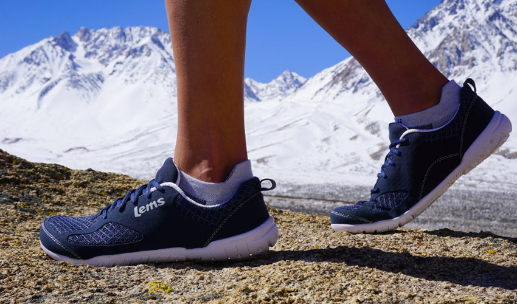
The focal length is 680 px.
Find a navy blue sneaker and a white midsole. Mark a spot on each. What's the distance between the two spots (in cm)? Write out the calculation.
Navy blue sneaker: pixel (163, 227), depth ≈ 81.5 cm
White midsole: pixel (207, 253), depth ≈ 82.0 cm
Difference in the image plane ≈ 6.1 cm
Depth difference = 82.0 - 81.5 = 0.5 cm
Straight-line distance = √(difference in the image plane² + depth difference²) = √(6.1² + 0.5²) = 6.1 cm
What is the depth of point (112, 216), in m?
0.847
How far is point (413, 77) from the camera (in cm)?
89.1
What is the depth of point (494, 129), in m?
0.898
